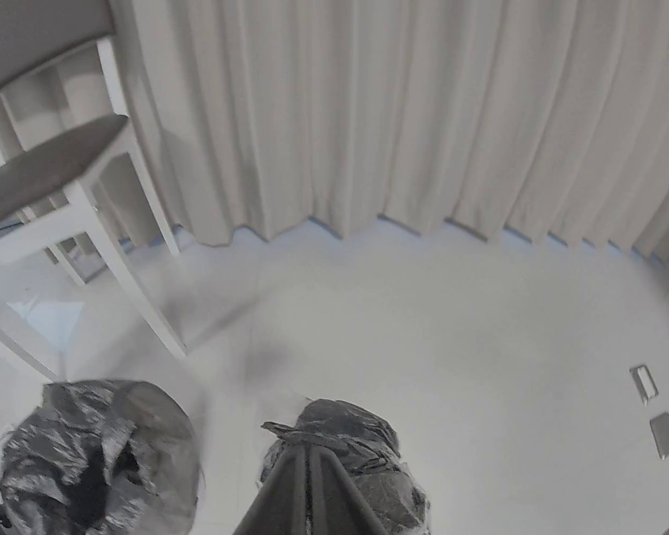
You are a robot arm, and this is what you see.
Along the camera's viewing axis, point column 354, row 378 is 53 cm out.
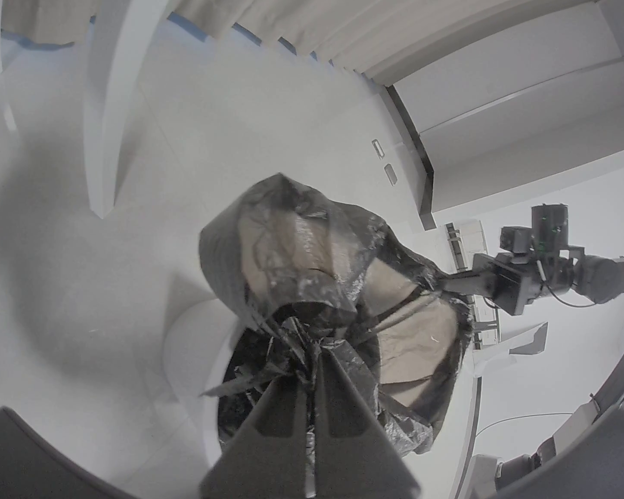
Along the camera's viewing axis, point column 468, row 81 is 163 cm out.
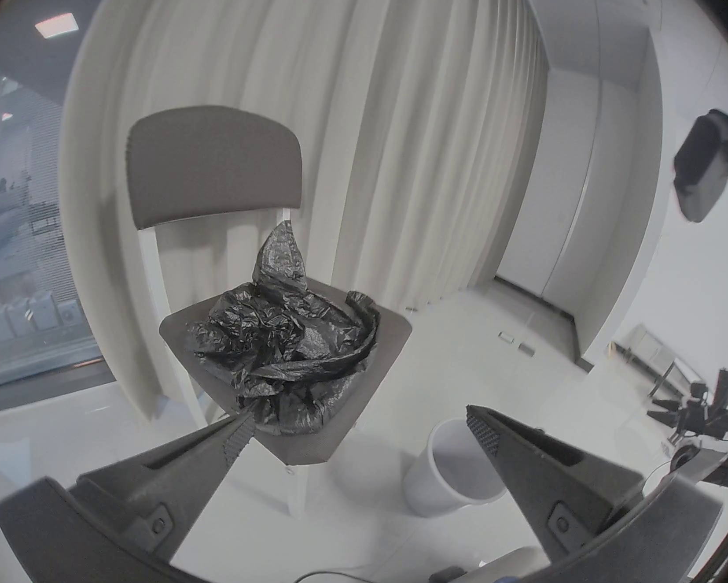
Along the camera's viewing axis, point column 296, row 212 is 60 cm out.
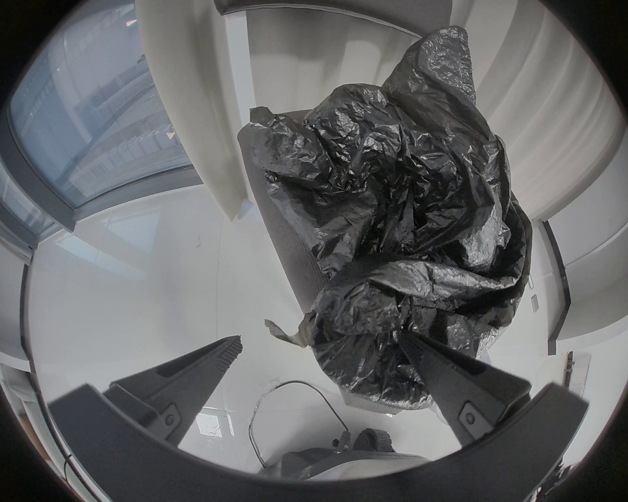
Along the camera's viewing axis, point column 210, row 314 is 50 cm out.
